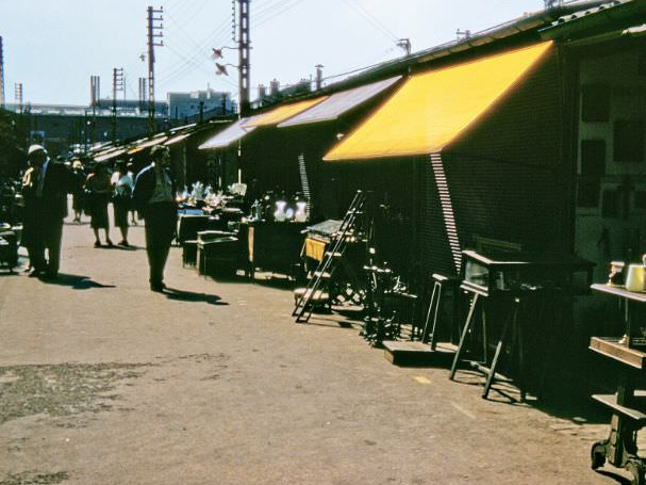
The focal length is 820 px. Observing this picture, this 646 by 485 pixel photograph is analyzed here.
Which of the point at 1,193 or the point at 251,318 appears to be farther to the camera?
the point at 1,193

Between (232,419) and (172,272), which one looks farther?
(172,272)

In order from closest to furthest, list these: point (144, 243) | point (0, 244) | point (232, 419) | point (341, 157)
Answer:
point (232, 419) → point (341, 157) → point (0, 244) → point (144, 243)

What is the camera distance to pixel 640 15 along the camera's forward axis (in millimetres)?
7010

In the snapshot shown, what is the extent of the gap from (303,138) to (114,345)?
11141mm

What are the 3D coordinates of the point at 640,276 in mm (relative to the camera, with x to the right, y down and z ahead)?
(2331, 250, 5973)

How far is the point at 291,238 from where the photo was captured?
15445 millimetres

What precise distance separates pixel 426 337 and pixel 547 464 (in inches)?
159

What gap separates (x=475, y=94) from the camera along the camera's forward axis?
925cm

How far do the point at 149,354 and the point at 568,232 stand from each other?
471cm

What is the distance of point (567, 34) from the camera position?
825 cm

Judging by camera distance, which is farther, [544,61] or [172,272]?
[172,272]

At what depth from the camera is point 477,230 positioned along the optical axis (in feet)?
34.9

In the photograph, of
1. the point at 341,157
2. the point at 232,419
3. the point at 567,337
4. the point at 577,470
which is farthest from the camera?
the point at 341,157

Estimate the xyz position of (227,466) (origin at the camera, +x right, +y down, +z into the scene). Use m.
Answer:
(-0.63, 1.48, 5.50)

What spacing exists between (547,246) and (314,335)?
3.17 m

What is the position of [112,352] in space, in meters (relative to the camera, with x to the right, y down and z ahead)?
(-2.30, 1.20, 9.13)

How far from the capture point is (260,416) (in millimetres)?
6703

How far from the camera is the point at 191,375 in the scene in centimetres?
811

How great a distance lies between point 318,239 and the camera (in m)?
13.8

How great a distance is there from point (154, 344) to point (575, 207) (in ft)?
16.2

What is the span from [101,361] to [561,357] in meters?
4.63

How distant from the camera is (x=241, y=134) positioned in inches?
790
